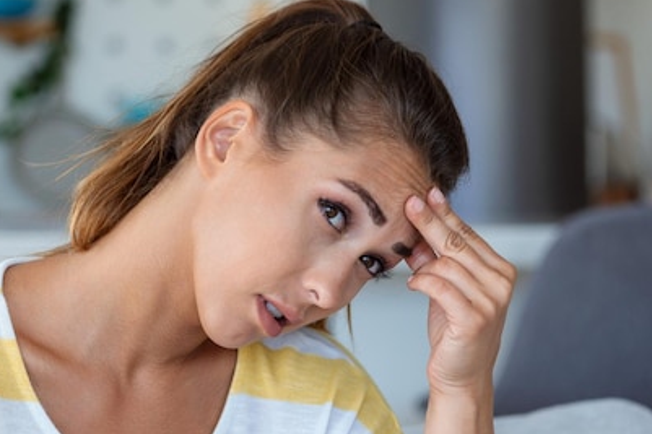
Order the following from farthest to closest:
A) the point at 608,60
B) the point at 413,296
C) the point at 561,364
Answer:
the point at 608,60 → the point at 413,296 → the point at 561,364

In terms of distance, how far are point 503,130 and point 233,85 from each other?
2323mm

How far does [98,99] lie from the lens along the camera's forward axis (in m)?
3.95

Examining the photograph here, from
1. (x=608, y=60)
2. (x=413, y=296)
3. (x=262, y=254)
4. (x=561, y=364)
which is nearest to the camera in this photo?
(x=262, y=254)

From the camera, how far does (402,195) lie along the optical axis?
1.18 m

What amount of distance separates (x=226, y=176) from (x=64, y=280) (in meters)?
0.15

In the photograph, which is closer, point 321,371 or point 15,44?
point 321,371

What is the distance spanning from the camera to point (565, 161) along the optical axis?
357 centimetres

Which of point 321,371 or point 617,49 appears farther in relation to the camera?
point 617,49

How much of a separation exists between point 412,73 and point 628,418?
0.49m

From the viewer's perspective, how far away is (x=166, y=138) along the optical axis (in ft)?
4.11

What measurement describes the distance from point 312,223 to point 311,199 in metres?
0.02

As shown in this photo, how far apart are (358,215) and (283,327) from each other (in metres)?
0.10

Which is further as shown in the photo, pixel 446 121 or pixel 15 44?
pixel 15 44

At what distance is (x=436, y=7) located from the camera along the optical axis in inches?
137

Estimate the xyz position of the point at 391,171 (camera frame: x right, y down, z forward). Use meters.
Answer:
(0.05, -0.03, 1.17)

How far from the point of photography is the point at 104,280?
1.21 m

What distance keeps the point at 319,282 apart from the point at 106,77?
2900 millimetres

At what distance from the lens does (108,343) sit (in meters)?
1.22

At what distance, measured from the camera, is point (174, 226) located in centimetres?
122

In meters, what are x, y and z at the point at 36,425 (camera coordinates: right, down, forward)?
(-0.21, 0.15, 1.15)

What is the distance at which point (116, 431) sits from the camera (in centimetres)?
120

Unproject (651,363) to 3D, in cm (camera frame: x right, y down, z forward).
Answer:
(54, 24, 272)
